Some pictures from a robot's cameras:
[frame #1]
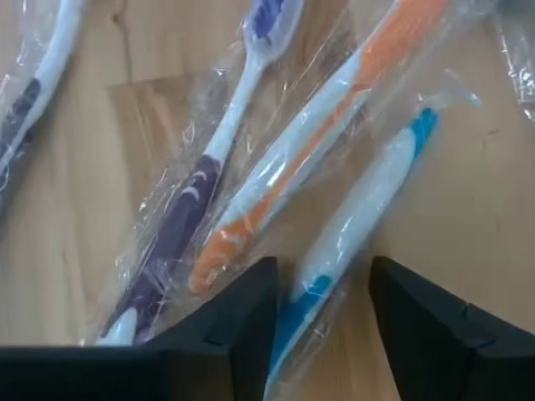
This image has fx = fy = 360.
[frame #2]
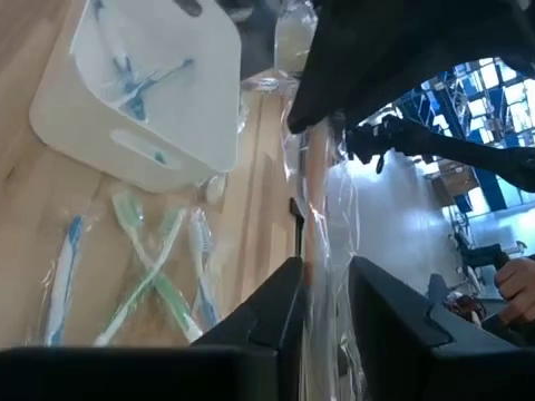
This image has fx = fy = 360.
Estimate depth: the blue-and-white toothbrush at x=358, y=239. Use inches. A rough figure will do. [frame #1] It's roughly 4 inches from the lens.
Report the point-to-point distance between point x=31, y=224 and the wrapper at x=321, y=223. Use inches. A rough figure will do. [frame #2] Estimated: 9 inches.
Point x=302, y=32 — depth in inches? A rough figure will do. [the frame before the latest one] 5 inches, roughly.
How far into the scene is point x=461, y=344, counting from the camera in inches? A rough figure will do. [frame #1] That's 2 inches.
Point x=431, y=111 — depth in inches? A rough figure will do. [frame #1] I'd say 4 inches.
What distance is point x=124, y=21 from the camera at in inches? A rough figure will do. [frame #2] It's 15 inches away.
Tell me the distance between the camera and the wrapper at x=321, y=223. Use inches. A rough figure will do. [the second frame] Somewhere near 5 inches.
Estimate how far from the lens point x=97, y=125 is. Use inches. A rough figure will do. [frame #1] Around 5 inches.
